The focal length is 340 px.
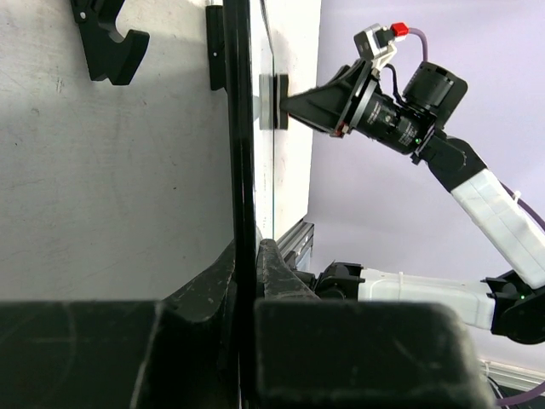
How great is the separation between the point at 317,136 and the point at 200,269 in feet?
1.85

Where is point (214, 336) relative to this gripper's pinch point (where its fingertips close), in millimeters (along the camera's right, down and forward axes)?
(-4, 7, -88)

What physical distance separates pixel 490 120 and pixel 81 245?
79.6cm

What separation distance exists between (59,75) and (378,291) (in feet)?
1.66

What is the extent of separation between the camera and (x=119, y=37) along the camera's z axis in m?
0.17

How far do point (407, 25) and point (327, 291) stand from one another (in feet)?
1.94

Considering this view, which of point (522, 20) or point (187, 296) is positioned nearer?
point (187, 296)

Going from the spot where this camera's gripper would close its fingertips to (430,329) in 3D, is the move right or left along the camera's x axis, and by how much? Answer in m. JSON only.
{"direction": "right", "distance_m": 0.021}

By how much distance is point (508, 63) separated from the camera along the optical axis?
2.193 ft

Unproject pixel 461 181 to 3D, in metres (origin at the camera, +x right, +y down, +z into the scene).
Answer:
(0.266, -0.036, 0.453)

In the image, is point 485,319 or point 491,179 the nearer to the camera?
point 491,179

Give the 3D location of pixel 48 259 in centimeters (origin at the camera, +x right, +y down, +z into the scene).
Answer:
(-11.6, 2.8, 17.6)

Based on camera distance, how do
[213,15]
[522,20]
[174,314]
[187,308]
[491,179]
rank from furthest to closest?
[522,20] > [491,179] > [213,15] > [187,308] > [174,314]

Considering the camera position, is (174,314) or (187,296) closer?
(174,314)

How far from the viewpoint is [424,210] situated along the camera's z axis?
0.78 m

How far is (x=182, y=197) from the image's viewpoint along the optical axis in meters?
0.29

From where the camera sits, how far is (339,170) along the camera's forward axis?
0.82 metres

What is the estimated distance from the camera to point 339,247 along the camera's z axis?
871mm

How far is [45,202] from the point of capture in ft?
0.56

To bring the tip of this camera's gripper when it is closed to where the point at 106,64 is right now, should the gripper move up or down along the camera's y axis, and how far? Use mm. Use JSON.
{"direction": "up", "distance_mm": 92}

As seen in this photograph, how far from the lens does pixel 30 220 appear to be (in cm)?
16.4

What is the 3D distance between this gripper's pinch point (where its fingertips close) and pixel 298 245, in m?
0.61

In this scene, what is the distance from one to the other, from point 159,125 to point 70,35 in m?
0.09

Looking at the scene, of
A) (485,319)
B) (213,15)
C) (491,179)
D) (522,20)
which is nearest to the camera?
(213,15)

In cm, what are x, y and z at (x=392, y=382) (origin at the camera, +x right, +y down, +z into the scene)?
(1.1, 1.5, 2.9)

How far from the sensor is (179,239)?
0.965ft

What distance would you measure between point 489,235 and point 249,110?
504 millimetres
